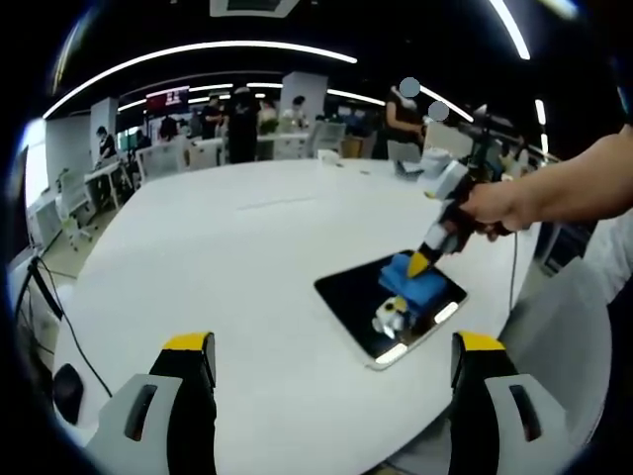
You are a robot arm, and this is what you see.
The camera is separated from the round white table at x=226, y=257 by 34.6 centimetres.
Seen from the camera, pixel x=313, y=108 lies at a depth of 423.6 centimetres.
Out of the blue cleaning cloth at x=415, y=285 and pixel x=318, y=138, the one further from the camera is pixel x=318, y=138.
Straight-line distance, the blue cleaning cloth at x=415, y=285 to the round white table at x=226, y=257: 32.0 centimetres.
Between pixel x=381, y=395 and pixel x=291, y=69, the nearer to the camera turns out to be pixel x=381, y=395.
